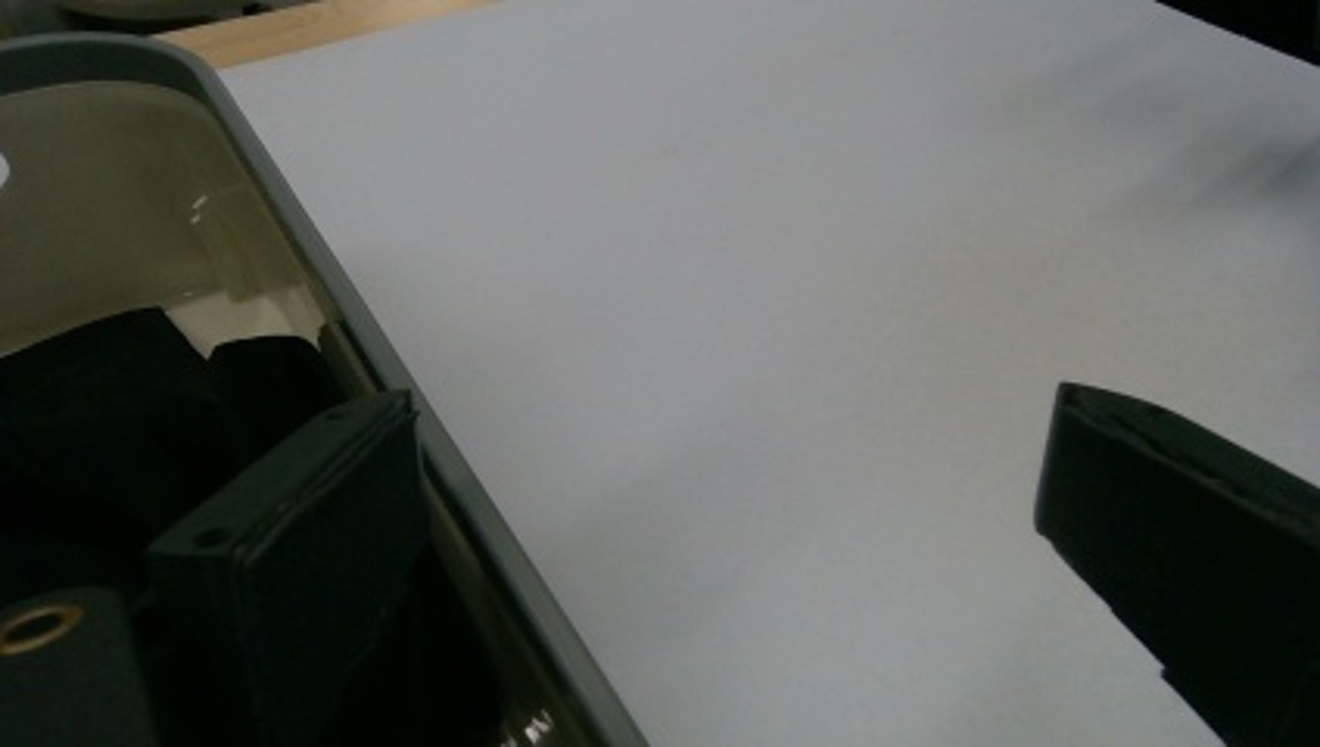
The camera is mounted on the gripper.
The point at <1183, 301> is 0.0 cm above the table.
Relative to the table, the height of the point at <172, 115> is 6.9 cm.
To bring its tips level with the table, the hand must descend 9.0 cm.
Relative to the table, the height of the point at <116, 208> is 4.1 cm.
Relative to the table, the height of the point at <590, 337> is 0.0 cm.
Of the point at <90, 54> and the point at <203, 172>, the point at <203, 172> is lower.
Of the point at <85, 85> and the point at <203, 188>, the point at <85, 85> is higher.
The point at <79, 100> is 7.2 cm above the table.
